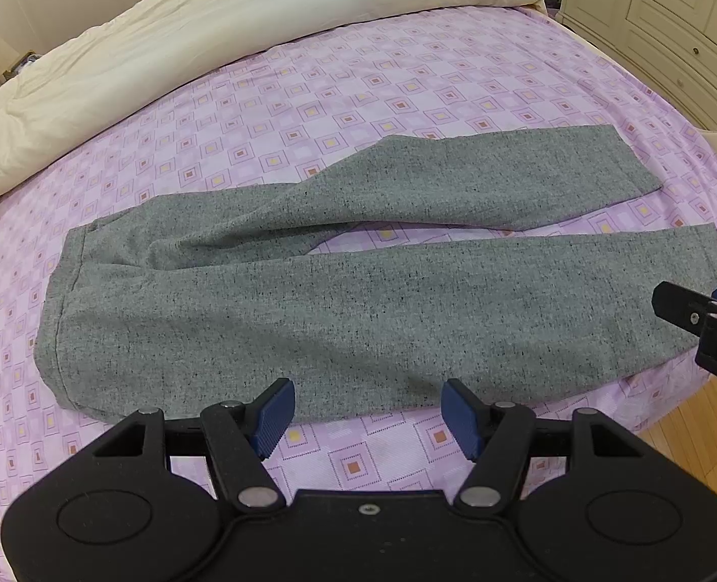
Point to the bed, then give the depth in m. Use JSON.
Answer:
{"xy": [418, 80], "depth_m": 0.518}

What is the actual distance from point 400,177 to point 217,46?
0.498 metres

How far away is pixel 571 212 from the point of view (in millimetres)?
367

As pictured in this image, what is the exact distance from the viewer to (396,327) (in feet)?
1.057

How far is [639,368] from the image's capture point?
0.914ft

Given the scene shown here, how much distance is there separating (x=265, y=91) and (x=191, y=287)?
369 mm

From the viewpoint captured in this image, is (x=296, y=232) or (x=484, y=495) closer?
(x=484, y=495)

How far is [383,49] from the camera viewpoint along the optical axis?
22.98 inches

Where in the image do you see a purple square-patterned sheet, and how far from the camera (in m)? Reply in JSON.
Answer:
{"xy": [367, 90], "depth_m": 0.513}

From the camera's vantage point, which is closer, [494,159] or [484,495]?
[484,495]

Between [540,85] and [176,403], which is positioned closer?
[176,403]

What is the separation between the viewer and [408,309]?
1.090 feet

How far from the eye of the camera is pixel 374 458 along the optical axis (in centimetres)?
28.8

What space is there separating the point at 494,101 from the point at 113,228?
1.852ft

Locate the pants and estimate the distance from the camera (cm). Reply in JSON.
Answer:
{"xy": [367, 292], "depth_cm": 34.7}

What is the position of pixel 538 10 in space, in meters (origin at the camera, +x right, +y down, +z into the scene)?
(0.453, -0.741, 0.707)

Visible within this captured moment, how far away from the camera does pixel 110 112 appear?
570 mm

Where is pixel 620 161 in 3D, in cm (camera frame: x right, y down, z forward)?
(35.5, -18.2, 40.9)

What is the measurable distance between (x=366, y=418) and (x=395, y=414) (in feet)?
0.081

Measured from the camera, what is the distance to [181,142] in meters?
0.510
